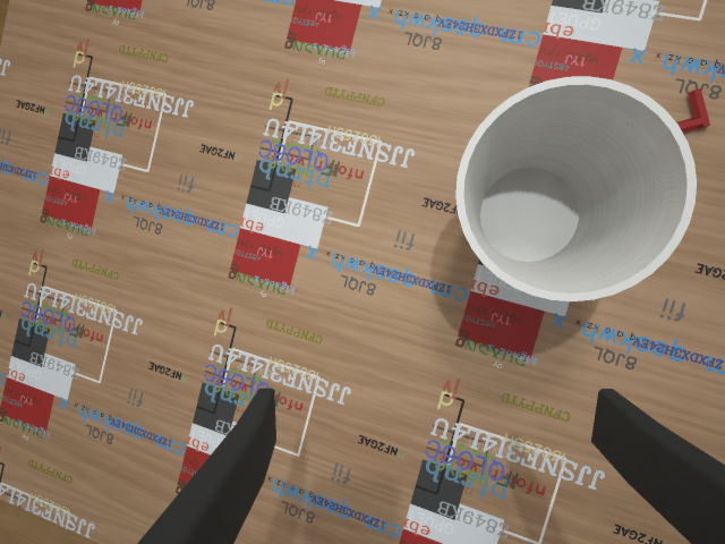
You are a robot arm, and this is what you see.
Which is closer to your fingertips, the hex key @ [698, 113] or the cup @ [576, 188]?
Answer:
The cup.
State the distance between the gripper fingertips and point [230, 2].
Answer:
0.284 m.
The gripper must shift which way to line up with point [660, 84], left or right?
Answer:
Right.
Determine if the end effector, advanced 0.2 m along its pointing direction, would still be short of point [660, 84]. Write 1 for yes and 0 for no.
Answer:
0
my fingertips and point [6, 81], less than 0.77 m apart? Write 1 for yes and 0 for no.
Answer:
1
